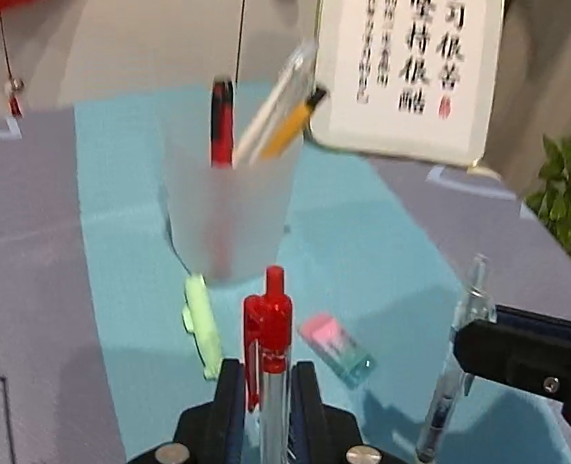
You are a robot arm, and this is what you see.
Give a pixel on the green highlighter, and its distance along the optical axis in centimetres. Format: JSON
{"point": [203, 328], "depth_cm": 23}
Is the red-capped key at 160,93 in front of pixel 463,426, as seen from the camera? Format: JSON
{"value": null}
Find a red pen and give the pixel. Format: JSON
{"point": [269, 341]}
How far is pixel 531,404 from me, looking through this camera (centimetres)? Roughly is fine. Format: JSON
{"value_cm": 23}
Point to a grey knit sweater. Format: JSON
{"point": null}
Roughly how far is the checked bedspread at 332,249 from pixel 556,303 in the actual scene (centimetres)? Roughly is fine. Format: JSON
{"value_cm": null}
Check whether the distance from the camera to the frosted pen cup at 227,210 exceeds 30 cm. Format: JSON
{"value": false}
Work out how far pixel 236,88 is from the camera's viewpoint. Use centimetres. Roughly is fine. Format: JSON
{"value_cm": 47}
